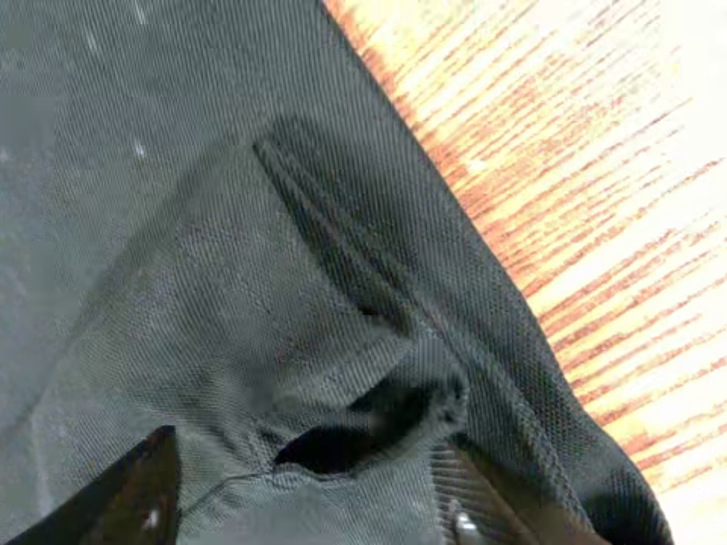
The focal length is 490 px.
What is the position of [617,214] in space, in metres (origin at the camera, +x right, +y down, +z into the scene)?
(0.045, -0.010, 0.091)

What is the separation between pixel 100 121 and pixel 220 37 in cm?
3.3

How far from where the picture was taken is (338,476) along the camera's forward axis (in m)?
0.113

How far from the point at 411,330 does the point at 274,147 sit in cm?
4.5

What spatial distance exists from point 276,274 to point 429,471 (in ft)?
0.182

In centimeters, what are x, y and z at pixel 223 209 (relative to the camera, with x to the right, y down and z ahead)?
(-2.8, -1.3, 9.7)

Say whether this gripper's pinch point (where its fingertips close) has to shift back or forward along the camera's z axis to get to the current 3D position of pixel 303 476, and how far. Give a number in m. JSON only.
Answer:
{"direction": "forward", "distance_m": 0.019}

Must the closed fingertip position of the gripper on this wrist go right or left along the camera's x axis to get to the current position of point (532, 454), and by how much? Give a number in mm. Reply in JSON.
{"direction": "right", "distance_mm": 45}

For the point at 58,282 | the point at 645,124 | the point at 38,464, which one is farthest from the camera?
the point at 38,464

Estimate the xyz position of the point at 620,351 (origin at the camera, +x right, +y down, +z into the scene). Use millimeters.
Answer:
(49, 15, 99)

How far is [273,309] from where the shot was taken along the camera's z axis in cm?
10.2

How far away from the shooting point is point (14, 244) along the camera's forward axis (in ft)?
0.378

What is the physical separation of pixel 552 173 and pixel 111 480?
8.7 cm

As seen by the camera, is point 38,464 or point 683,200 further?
point 38,464

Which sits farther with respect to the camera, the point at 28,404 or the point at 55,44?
the point at 28,404

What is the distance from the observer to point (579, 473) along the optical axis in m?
0.108

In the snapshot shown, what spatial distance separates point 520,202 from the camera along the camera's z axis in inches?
3.67

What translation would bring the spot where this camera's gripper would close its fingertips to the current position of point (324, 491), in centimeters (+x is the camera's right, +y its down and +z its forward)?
(0.0, 1.7, 2.1)

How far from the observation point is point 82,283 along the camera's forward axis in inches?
4.52

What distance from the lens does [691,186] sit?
88 mm

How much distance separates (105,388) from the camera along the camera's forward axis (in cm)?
11.7

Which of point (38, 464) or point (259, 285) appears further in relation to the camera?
point (38, 464)

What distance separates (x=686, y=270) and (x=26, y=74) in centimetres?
13.8

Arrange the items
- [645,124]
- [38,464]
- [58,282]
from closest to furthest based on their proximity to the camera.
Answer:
1. [645,124]
2. [58,282]
3. [38,464]

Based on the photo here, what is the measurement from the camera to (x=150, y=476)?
2.88 inches

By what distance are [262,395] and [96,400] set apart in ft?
0.155

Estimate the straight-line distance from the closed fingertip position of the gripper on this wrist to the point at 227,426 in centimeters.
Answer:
2.9
